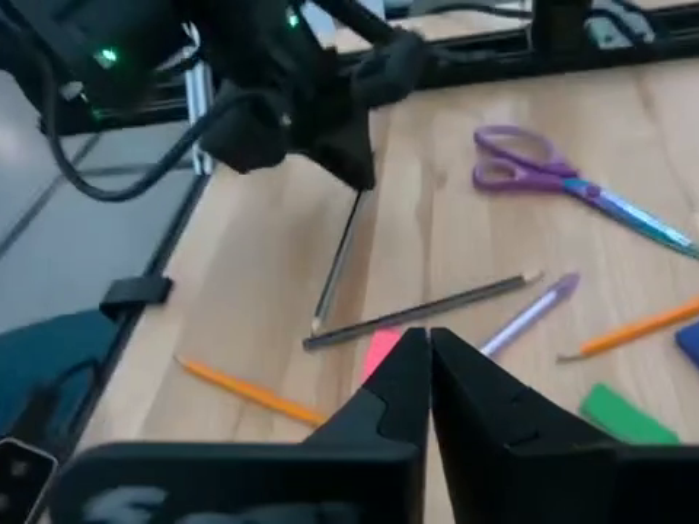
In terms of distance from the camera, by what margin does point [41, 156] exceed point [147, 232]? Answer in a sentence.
Depth-wise, point [41, 156] exceeds point [147, 232] by 634 millimeters.

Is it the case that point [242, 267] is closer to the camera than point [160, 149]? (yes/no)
Yes.

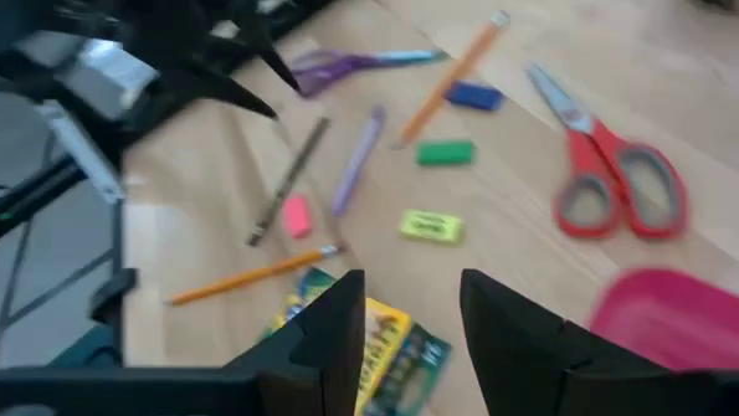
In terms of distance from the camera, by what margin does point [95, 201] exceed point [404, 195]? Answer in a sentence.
Depth-wise, point [95, 201] exceeds point [404, 195] by 1997 millimeters.

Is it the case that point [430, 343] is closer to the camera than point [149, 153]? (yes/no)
Yes.

